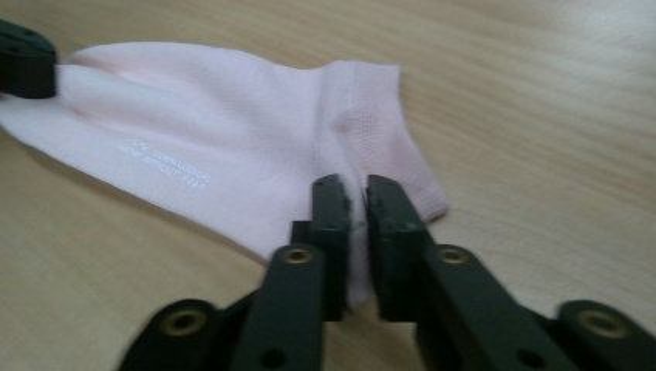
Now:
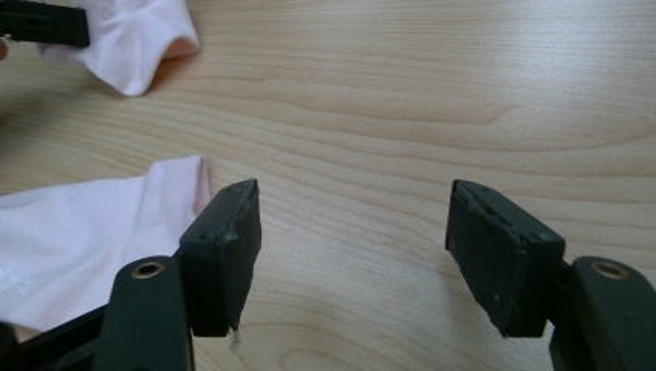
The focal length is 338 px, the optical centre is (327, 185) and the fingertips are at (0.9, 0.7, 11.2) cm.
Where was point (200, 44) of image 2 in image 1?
out of view
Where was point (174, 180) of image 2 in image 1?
[368, 83]
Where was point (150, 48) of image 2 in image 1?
out of view
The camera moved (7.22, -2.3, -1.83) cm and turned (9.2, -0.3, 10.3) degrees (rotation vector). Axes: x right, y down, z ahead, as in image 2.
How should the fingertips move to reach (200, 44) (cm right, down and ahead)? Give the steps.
Match in image 1: out of view, so can't triangulate
Estimated depth ≈ 24.2 cm
Right of the camera = (x − centre x) × depth / focal length = (200 − 327) × 24.2 / 338 = -9.1 cm
Down from the camera = (y − centre y) × depth / focal length = (44 − 185) × 24.2 / 338 = -10.1 cm
Offset = (right, down, depth) − fingertips = (-9.1, -10.1, 24.2) − (0.9, 0.7, 11.2) = (-10.0, -10.8, 13.0) cm
Is that point where the fingertips would close? no
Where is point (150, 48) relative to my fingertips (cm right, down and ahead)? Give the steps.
Match in image 1: out of view, so can't triangulate
Estimated depth ≈ 22.5 cm
Right of the camera = (x − centre x) × depth / focal length = (150 − 327) × 22.5 / 338 = -11.8 cm
Down from the camera = (y − centre y) × depth / focal length = (48 − 185) × 22.5 / 338 = -9.1 cm
Offset = (right, down, depth) − fingertips = (-11.8, -9.1, 22.5) − (0.9, 0.7, 11.2) = (-12.7, -9.8, 11.3) cm
Is that point where the fingertips would close? no
